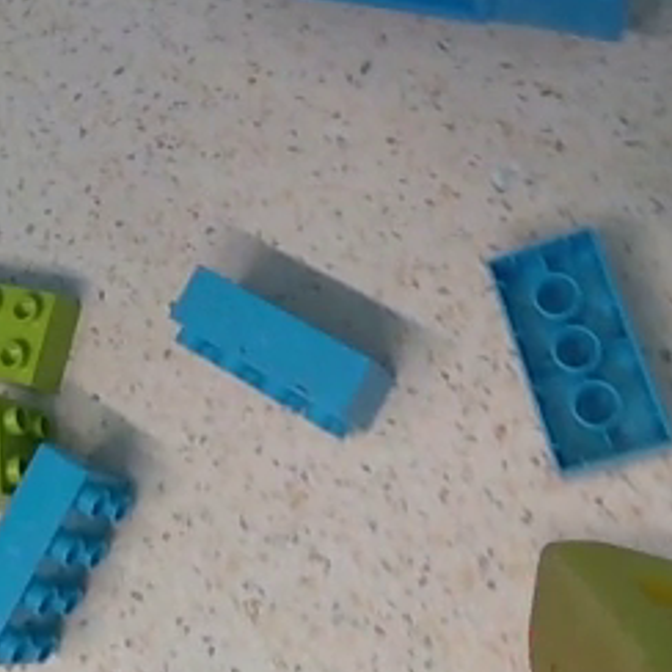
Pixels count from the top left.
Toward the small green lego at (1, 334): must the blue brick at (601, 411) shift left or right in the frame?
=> Left.
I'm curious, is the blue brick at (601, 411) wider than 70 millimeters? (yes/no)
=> No.
